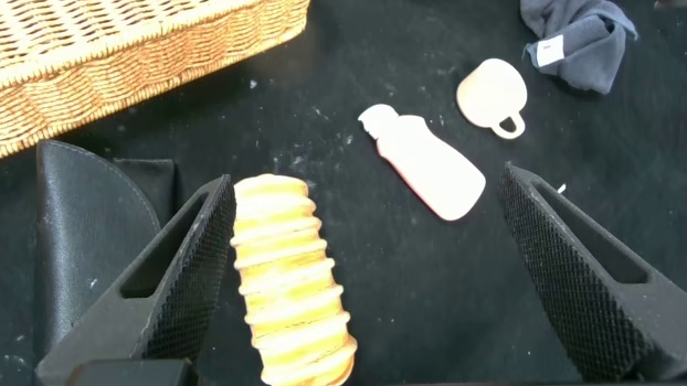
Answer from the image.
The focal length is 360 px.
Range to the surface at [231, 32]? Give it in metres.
Approximately 0.253 metres.
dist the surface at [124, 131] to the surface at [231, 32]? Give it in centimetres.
The distance is about 10.3 centimetres.
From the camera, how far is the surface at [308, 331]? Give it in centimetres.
Somewhere near 21.3 centimetres.
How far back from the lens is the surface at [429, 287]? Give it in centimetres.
Close to 29.0 centimetres.
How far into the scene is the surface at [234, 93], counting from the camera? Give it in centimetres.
Its depth is about 28.1 centimetres.
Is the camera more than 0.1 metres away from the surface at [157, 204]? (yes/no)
Yes.
